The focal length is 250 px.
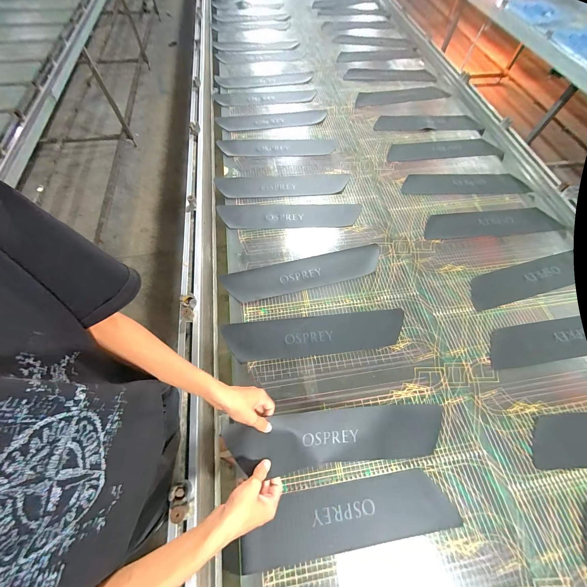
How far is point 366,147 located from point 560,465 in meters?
1.160

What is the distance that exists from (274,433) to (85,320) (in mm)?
387

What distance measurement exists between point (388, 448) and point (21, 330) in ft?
2.072

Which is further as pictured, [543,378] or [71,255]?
[543,378]

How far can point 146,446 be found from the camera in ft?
1.194

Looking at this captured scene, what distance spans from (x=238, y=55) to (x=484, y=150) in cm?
134.5

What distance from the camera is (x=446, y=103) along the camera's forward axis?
1.460 m

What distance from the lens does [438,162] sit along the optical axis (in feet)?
3.426

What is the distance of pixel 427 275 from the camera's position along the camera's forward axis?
773 millimetres

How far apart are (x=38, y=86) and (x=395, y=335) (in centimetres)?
176.9

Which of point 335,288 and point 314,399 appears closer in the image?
point 314,399

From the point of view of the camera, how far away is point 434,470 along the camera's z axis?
0.536m

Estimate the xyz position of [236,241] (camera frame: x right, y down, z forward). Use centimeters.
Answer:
(-18.0, -16.3, 79.2)

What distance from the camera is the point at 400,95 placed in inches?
53.55

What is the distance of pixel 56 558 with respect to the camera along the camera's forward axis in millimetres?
229

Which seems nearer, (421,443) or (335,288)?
(421,443)

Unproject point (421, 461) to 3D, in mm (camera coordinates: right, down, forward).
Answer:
(275, 360, 543)

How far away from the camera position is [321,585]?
45.2cm

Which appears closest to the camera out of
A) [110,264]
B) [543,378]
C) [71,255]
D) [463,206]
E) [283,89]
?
[71,255]

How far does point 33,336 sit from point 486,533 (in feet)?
2.614

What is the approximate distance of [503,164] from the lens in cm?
107.4

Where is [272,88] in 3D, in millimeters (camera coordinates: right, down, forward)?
(-105, -1026, 1261)

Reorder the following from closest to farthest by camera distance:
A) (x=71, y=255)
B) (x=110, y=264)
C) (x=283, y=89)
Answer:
(x=71, y=255) < (x=110, y=264) < (x=283, y=89)
